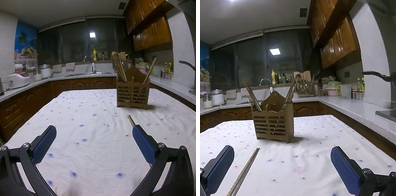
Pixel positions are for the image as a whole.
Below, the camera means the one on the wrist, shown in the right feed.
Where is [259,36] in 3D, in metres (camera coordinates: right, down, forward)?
(-0.756, -1.327, 2.116)

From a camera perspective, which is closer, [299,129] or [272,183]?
[272,183]

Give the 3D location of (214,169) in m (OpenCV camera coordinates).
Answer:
(-0.059, 0.050, 0.055)

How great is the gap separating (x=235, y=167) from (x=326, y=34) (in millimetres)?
1682

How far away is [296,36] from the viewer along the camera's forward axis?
2.14 m

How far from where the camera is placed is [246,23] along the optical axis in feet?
5.61

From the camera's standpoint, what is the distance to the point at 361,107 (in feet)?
2.22

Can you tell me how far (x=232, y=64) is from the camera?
2124 mm

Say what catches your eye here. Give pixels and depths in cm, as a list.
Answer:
- floral tablecloth (298, 181): 19.0 cm
- wooden slatted utensil holder (273, 124): 39.5 cm

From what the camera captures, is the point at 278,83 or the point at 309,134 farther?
the point at 278,83

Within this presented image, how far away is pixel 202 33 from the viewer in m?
1.39

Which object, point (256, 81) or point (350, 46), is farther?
point (256, 81)

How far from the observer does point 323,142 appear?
363mm

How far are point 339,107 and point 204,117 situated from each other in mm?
1473

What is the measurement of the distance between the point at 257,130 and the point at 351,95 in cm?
111.3

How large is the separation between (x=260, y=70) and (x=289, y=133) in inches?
78.47

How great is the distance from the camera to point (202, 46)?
168.3 centimetres

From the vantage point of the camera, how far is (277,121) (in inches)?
15.29
